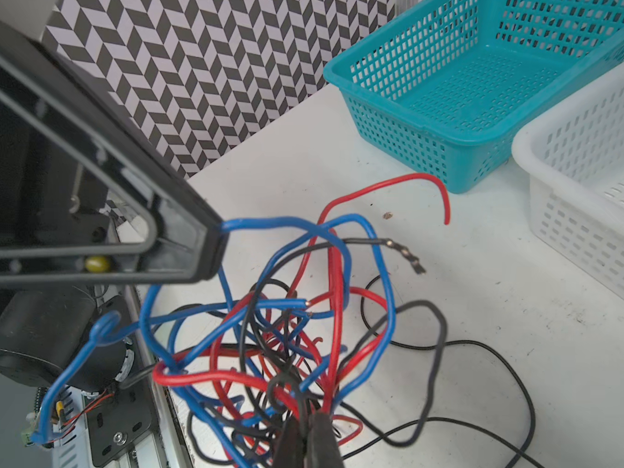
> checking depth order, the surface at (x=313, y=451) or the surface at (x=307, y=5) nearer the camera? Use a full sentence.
Between the surface at (x=313, y=451) and the surface at (x=307, y=5), the one closer to the camera is the surface at (x=313, y=451).
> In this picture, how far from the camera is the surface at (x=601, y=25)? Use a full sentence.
The distance between the lens and the surface at (x=601, y=25) is 18.4 inches.
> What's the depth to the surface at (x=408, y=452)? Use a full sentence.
From the lens, the surface at (x=408, y=452) is about 9.9 inches away.
